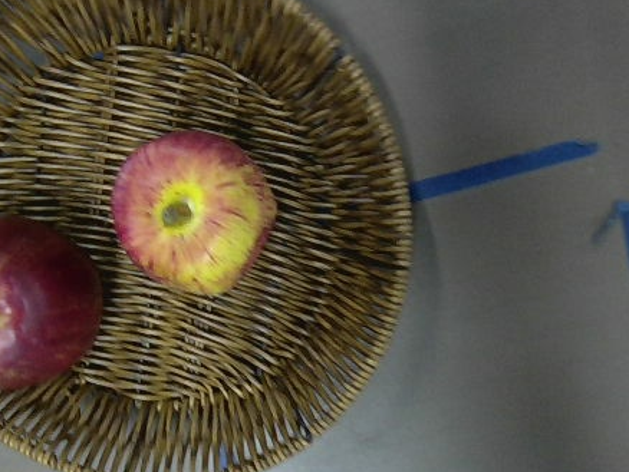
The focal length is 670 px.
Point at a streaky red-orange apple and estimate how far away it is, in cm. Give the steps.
Position in the image: (193, 203)
Opposite edges: (123, 163), (259, 253)
Apparent span = √((259 - 123)² + (253 - 163)²) = 163 px
True span ≈ 6.9 cm
Depth = focal length · true span / apparent span = 670 · 6.9 / 163 = 28.4 cm
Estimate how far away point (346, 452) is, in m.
0.375
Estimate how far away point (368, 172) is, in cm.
32.2
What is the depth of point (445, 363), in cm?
36.3
